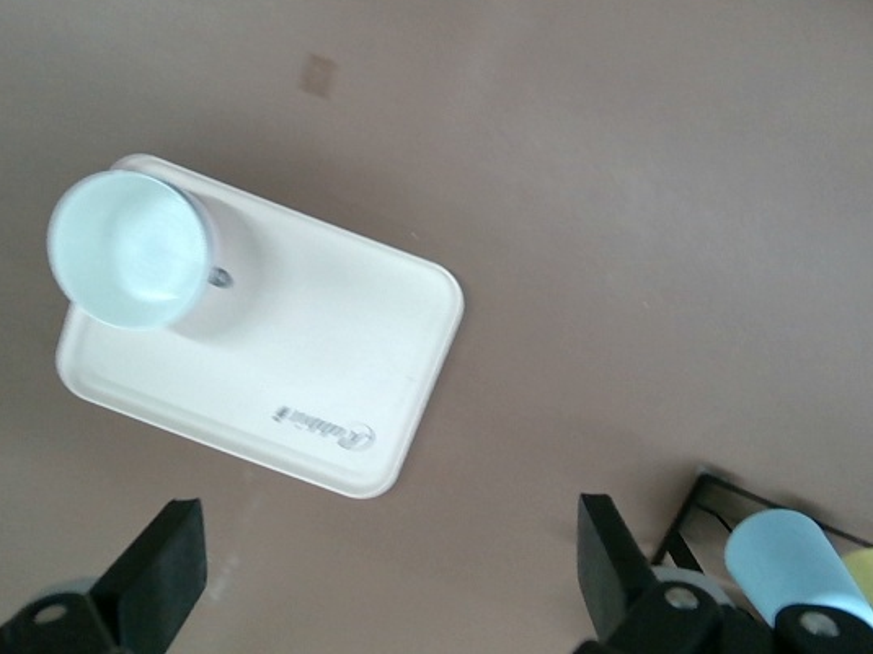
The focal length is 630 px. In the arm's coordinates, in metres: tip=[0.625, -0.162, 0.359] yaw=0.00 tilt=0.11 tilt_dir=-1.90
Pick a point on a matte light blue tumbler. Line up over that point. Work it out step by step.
Matte light blue tumbler: at (782, 560)
Where the gripper would land: (436, 261)
Error right in the picture: about 0.240 m
Error up in the picture: about -0.195 m
Picture right, in the arm's axes = (cos(yaw), sin(yaw)) = (cos(0.00), sin(0.00)) = (1.000, 0.000)
Picture up, in the arm's axes = (-sin(yaw), cos(yaw)) = (0.000, 1.000)
Move = error right * picture right + error up * picture up = 0.240 * (1.000, 0.000) + (-0.195) * (0.000, 1.000) = (0.240, -0.195) m
Target = tip + move = (0.625, -0.162) + (0.240, -0.195) = (0.865, -0.357) m
Distance to move = sqrt(0.240^2 + (-0.195)^2) = 0.309 m
Lined up already (within 0.02 m)? 0.309 >= 0.02, so no
